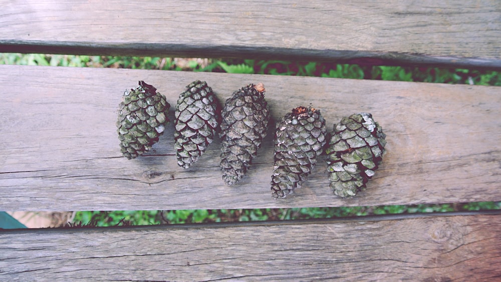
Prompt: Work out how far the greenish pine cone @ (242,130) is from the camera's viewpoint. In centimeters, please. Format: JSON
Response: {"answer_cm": 24.6}

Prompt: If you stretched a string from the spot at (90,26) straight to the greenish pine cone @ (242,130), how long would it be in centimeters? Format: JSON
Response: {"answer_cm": 15.4}

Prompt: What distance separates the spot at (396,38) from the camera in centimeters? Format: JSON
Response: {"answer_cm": 29.7}

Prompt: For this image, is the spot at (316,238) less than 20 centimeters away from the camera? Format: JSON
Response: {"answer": false}

